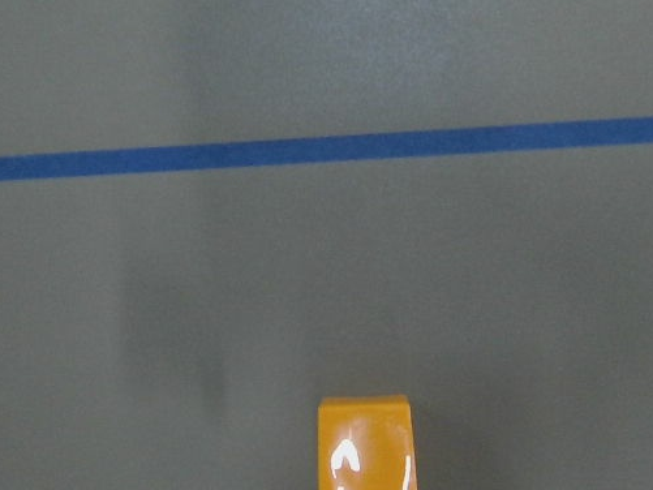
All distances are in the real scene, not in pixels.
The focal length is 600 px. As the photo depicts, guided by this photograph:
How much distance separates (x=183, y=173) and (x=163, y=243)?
28 mm

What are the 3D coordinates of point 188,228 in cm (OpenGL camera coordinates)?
(-5.3, 0.6, -23.3)

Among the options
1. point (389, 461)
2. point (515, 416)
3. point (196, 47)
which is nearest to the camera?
point (389, 461)

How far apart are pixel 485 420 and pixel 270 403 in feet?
0.259

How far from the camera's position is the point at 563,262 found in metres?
0.222

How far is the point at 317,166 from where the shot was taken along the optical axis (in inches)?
9.11

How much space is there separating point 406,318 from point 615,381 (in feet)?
0.257

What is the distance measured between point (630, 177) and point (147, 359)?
0.193 m

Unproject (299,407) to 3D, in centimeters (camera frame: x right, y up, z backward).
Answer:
(-1.0, -6.0, -22.3)

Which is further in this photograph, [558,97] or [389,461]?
[558,97]

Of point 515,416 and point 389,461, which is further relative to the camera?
point 515,416

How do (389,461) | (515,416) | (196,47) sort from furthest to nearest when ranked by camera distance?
(196,47)
(515,416)
(389,461)

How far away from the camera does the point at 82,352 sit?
9.10 inches

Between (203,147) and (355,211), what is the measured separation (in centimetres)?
6.4

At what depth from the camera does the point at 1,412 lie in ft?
0.758

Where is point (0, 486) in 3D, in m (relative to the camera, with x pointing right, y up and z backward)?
(-0.124, -0.092, -0.228)

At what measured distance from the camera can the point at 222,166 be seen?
234mm

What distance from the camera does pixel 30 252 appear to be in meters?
0.236

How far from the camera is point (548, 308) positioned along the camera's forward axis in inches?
8.69

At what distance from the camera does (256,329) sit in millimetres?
227

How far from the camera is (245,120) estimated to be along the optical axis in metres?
0.235

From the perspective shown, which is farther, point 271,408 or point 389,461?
point 271,408

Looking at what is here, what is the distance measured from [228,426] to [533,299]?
0.122 m
